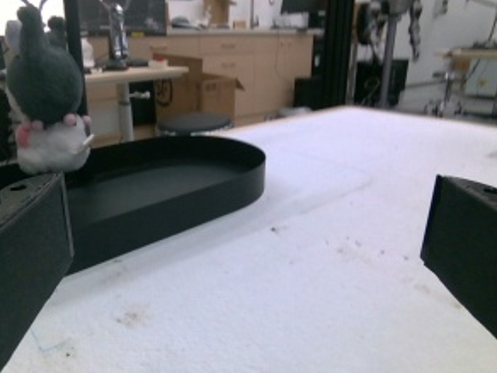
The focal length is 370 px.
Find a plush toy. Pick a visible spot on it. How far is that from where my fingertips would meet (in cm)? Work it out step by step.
Where the fingertips would meet: pixel (243, 189), depth ≈ 11.2 cm
Plush toy: pixel (45, 84), depth ≈ 27.9 cm
Ahead = object depth - fingertip depth = 27.9 - 11.2 = 16.7 cm
Right of the fingertips ≈ -13.4 cm
Down from the fingertips ≈ -7.0 cm
Straight-line distance = sqrt(ahead^2 + right^2 + down^2) = sqrt(16.7^2 + (-13.4)^2 + (-7.0)^2) = 22.5 cm
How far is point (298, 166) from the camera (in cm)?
40.5
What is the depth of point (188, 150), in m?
0.427
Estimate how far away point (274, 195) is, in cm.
33.2
